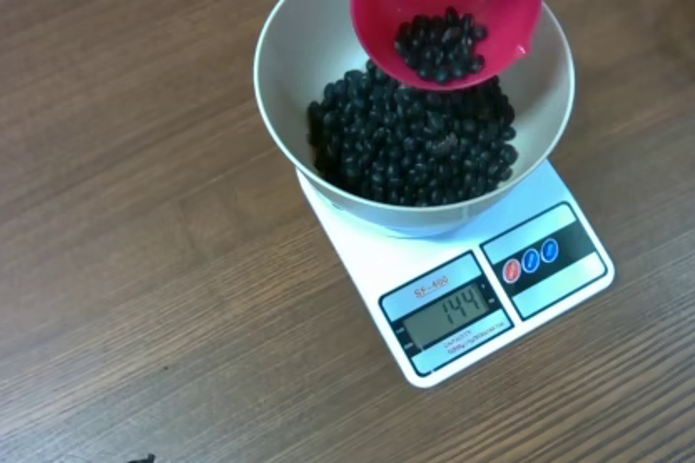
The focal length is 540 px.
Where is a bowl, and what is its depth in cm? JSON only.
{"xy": [311, 50], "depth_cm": 31.8}
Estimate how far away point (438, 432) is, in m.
0.330
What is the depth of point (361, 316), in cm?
34.7
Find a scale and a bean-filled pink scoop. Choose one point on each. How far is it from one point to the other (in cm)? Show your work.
Scale: pixel (466, 286), depth ≈ 33.6 cm
Bean-filled pink scoop: pixel (460, 39), depth ≈ 27.9 cm
Difference in the image plane ≈ 12.6 cm
Depth difference = 33.6 − 27.9 = 5.7 cm
Distance = √(difference in the image plane² + depth difference²) = √(12.6² + 5.7²) = 13.8 cm
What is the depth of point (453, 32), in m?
0.274
